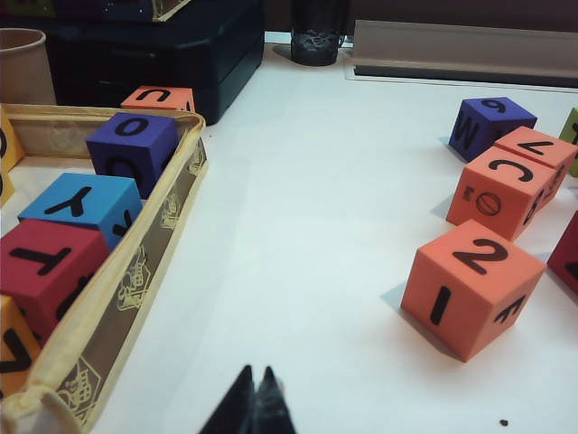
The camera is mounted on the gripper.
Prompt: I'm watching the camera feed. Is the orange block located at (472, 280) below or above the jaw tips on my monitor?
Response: The orange block located at (472, 280) appears above the jaw tips in the picture.

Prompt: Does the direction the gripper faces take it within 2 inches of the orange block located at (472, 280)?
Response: No.

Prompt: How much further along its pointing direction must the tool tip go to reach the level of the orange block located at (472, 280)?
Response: Around 10.8 centimetres forward.

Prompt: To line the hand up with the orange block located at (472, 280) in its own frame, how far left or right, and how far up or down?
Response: It's 10.0 centimetres right and 5.3 centimetres down.

